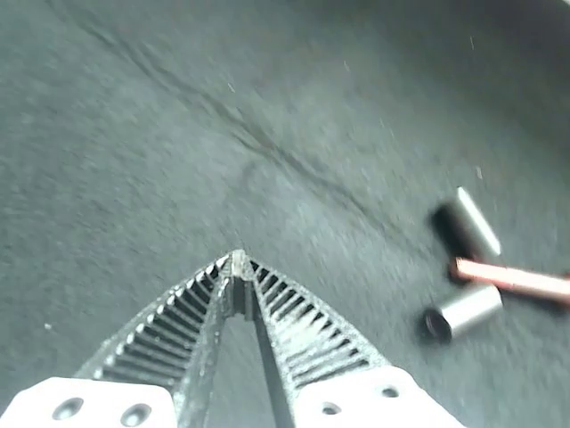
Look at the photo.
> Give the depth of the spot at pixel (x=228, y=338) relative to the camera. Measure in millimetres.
Its depth is about 149 millimetres.
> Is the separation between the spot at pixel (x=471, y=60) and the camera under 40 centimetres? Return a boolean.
True
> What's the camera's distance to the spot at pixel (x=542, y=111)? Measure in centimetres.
Its depth is about 24.6 centimetres.
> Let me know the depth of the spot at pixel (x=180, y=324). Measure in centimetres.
9.6 centimetres.
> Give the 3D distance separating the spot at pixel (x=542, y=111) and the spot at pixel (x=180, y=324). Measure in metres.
That's roughly 0.252 metres.
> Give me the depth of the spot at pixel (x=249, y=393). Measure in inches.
Roughly 5.7 inches from the viewpoint.
